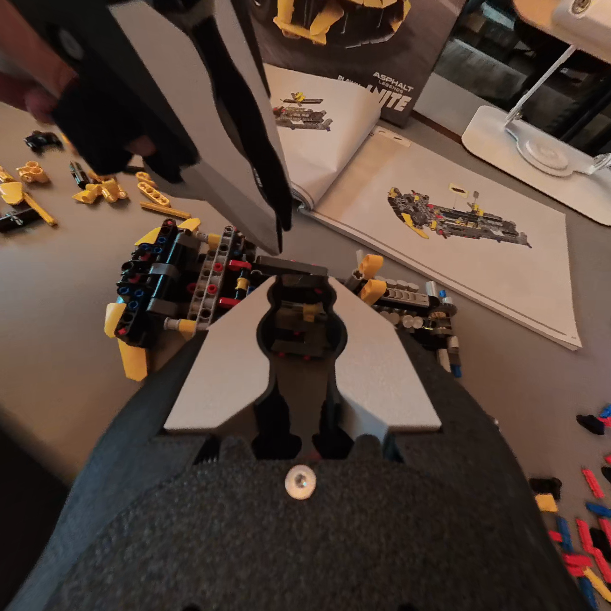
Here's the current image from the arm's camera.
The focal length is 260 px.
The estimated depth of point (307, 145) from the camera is 0.26 metres.
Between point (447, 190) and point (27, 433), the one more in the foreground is point (27, 433).
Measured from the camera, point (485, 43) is 2.54 metres away.
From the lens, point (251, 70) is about 0.12 metres away.
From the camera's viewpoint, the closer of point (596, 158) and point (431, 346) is point (431, 346).
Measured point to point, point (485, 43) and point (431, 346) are 3.91 metres apart.
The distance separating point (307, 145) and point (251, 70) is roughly 0.15 metres.
